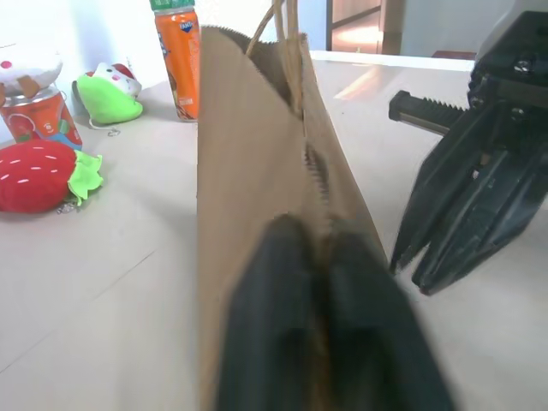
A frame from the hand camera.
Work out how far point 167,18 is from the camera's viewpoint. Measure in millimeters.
413

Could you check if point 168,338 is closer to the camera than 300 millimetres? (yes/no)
yes

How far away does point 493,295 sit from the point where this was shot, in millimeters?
202

